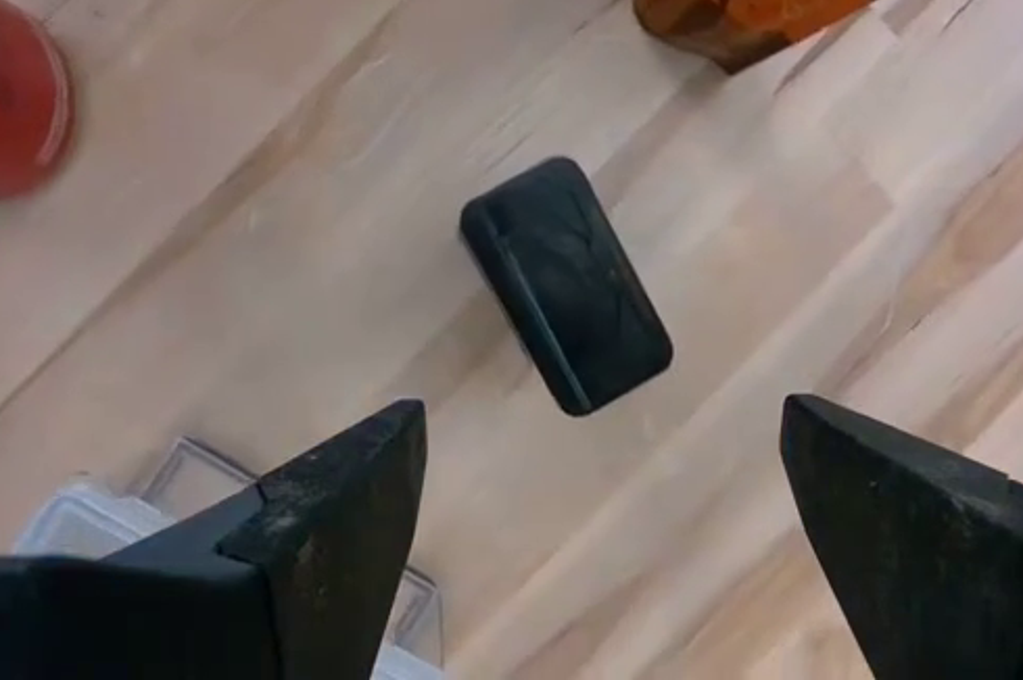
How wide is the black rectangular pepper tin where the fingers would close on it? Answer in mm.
It measures about 31 millimeters.
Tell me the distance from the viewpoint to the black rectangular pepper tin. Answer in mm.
159 millimeters, roughly.
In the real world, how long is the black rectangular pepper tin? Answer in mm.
close to 58 millimeters
